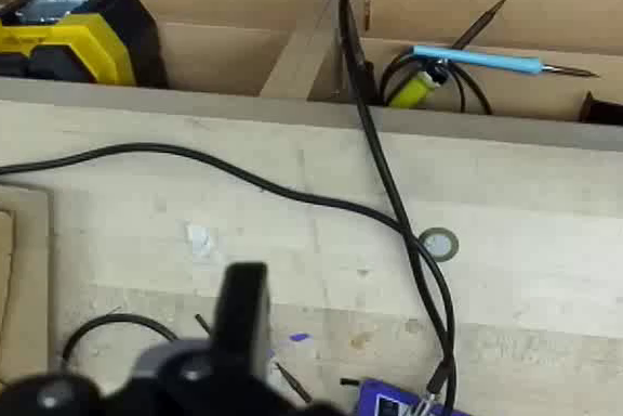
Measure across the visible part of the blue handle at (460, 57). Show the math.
Actual size ≈ 12.3 cm
Edges: (413, 52), (542, 67)
Size in pixels = √((542 - 413)² + (67 - 52)²) = 130 px
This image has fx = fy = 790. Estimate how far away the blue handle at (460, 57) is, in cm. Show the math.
Depth = focal length × actual size / size in pixels = 790 × 12.3 / 130 = 74.7 cm
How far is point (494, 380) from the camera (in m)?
0.565
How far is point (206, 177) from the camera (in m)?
0.510
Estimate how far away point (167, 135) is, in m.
0.498
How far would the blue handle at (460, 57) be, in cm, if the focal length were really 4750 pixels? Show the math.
Depth = focal length × actual size / size in pixels = 4750 × 12.3 / 130 = 449.4 cm
